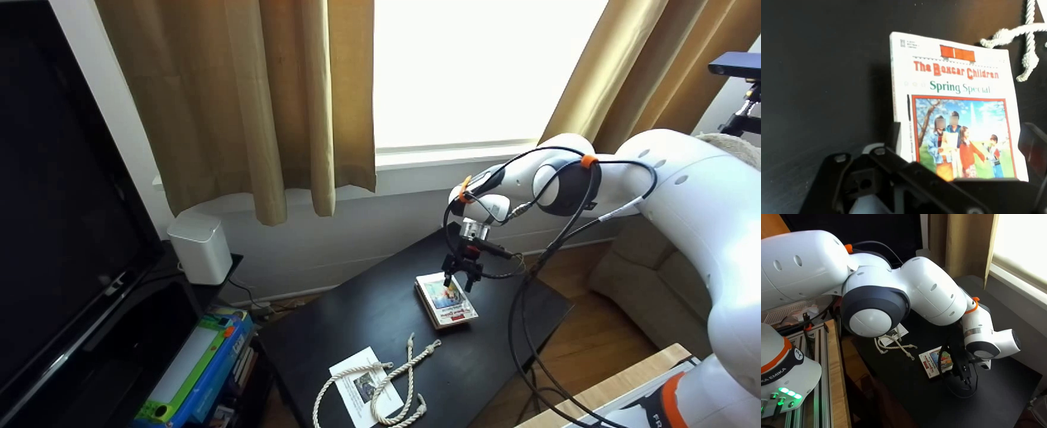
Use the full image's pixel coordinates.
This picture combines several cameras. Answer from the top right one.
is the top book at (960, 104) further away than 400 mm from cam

Nope

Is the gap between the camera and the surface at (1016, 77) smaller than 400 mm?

Yep

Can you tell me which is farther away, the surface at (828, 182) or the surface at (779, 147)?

The surface at (779, 147)

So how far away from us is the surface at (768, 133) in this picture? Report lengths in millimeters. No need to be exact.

169 mm

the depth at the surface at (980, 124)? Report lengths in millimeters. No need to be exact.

205 mm

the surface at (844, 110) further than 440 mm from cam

Nope

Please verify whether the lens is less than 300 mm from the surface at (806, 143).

Yep

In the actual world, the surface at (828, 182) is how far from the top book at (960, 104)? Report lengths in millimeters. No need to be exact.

140 mm

